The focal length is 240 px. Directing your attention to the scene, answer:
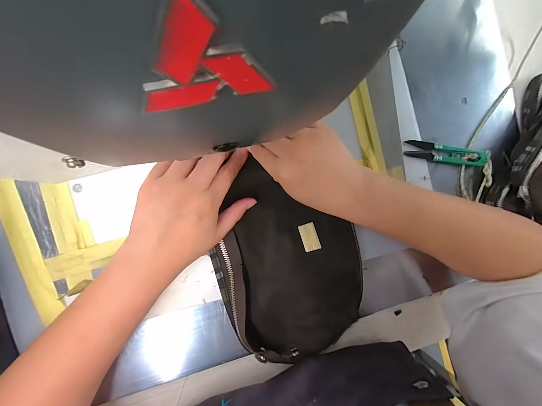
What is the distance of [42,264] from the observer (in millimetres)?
237

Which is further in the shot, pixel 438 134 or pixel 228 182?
pixel 438 134

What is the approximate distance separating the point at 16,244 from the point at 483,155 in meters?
0.527

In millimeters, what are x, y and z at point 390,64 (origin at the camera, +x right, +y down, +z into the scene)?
(145, -169, 288)

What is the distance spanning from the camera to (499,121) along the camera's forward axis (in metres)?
0.316

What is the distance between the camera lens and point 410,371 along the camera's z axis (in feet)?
0.716

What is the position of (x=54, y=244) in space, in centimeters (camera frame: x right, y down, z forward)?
(-21.8, 4.2, 23.8)

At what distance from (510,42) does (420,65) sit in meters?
0.167

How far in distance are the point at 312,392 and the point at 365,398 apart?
0.048 meters

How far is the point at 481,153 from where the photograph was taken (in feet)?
0.961

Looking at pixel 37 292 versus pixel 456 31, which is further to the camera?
pixel 456 31

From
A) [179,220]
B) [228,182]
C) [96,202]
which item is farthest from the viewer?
[96,202]

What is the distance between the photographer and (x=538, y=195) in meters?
0.260

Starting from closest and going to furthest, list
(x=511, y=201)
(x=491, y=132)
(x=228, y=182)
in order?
(x=228, y=182)
(x=511, y=201)
(x=491, y=132)

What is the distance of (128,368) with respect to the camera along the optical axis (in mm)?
295

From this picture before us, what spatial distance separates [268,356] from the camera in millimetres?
251

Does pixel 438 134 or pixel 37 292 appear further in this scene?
pixel 438 134

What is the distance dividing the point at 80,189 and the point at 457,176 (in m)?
0.438

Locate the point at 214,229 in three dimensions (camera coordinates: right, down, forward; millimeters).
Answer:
(-55, 26, 231)

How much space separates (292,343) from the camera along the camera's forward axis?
0.270 meters

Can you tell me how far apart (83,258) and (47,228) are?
0.046 metres

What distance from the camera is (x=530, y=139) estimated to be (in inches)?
11.59

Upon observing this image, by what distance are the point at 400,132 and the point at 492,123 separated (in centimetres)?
13.7
